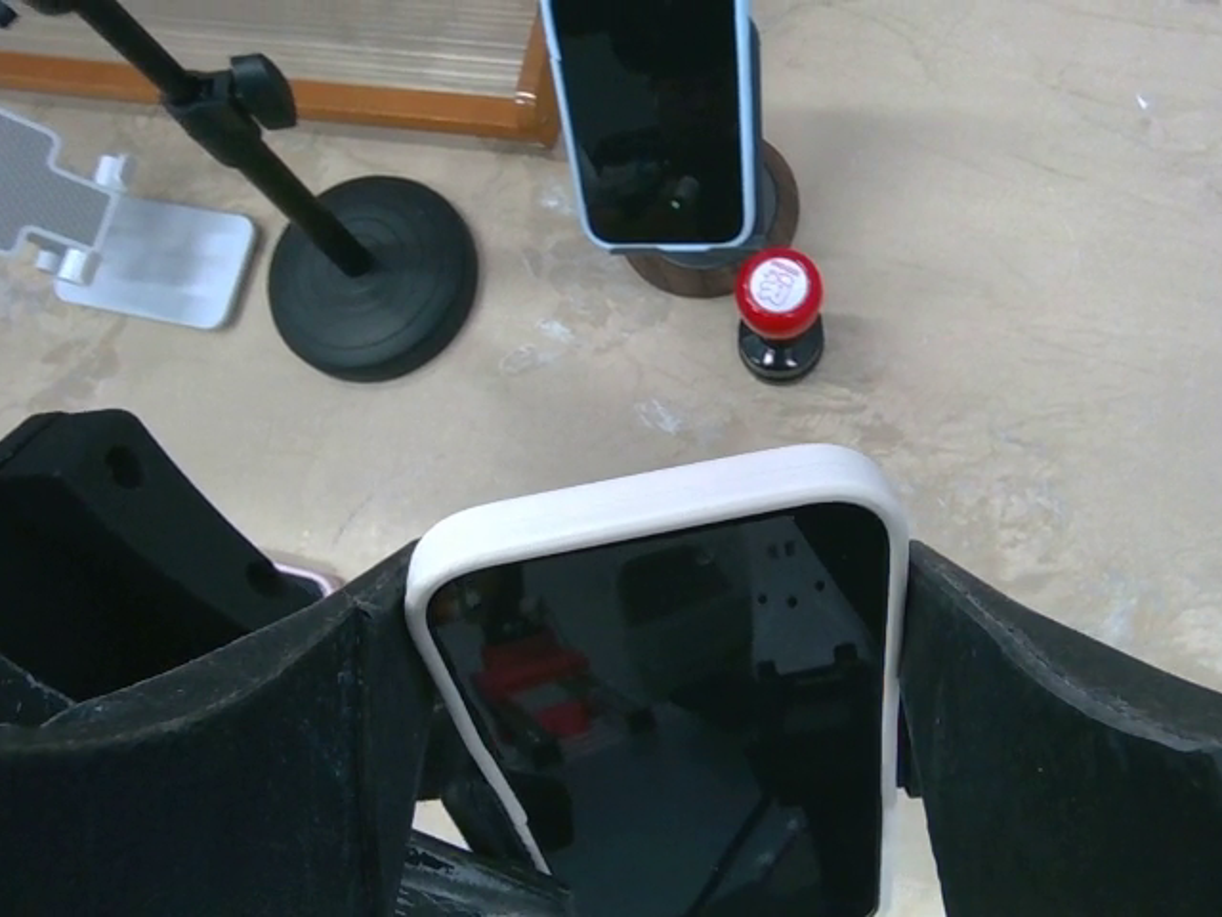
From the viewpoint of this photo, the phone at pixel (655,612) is 0.12 m away.
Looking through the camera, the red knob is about 0.33 m away.
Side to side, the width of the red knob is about 0.03 m.
